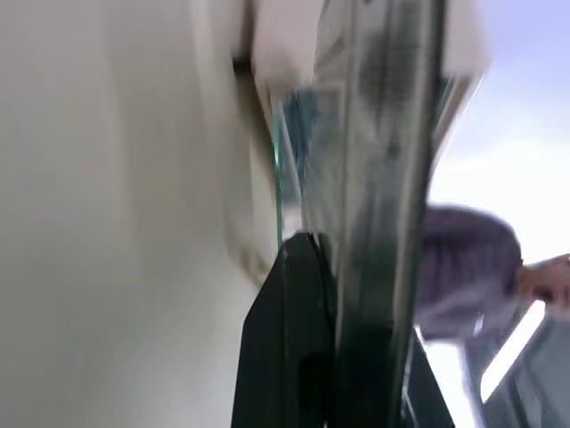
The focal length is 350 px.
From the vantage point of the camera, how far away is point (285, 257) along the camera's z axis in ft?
0.24

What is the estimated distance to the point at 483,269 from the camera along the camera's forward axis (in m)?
0.87

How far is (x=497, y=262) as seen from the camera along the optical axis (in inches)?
34.32

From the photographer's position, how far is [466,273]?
0.88 m

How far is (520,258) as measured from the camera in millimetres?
875

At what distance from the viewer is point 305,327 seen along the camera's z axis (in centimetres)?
6.0

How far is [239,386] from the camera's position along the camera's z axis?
2.26 inches

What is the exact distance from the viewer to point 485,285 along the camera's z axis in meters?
0.88

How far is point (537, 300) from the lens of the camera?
0.84 metres
